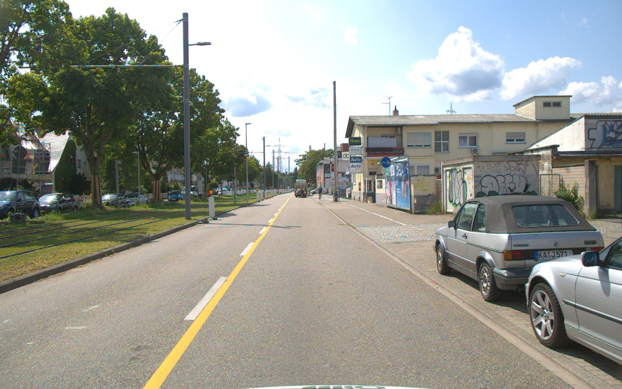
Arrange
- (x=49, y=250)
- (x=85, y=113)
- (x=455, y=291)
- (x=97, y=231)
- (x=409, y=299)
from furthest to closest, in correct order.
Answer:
(x=85, y=113) > (x=97, y=231) > (x=49, y=250) > (x=455, y=291) > (x=409, y=299)

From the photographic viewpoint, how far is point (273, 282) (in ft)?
28.4

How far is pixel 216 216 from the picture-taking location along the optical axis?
28.4 meters

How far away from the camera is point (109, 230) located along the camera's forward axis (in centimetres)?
2052

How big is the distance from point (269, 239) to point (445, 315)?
9151mm

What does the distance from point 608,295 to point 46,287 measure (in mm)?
8418

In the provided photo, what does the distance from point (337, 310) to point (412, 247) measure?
288 inches

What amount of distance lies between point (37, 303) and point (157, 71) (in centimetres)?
3250

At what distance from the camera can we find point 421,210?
28893mm

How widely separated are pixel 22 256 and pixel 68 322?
26.2ft

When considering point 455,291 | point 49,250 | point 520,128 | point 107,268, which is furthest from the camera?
point 520,128

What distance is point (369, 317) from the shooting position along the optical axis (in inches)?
251

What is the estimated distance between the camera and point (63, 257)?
12230 millimetres

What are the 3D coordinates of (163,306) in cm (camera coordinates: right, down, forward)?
(-205, 147, 702)

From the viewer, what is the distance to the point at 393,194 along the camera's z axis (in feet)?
114

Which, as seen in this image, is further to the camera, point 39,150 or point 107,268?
point 39,150

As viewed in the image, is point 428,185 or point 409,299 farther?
point 428,185

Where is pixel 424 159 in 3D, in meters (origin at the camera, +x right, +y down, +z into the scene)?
(10.66, -3.04, 51.32)

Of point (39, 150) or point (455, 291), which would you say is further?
point (39, 150)

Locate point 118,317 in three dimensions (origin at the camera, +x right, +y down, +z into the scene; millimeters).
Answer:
(-2442, 1477, 6447)

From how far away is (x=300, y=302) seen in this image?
7.05m

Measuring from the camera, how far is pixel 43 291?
8584 mm

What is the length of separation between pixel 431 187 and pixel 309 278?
21.4 meters
